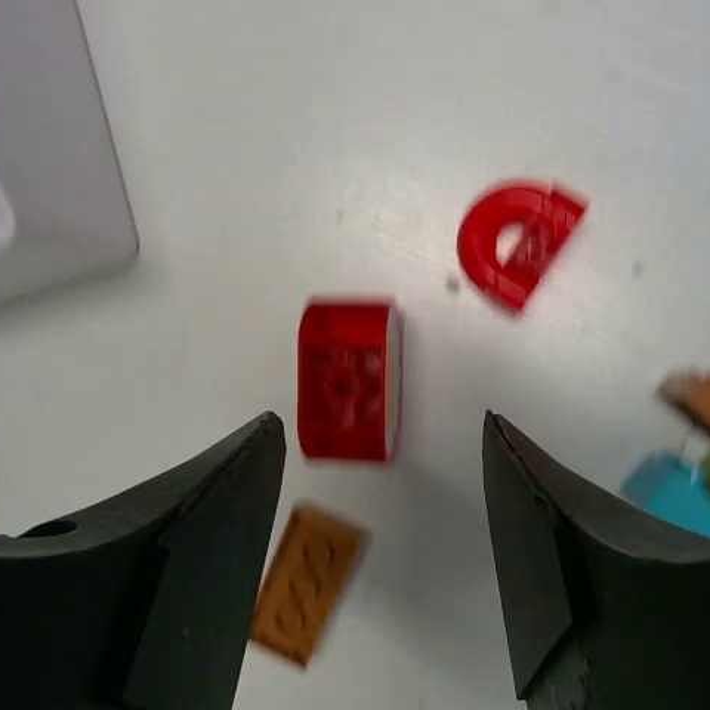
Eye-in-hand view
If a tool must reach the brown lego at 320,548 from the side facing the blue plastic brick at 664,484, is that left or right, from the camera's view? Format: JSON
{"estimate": "right"}

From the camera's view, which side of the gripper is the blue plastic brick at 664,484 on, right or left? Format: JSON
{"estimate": "right"}

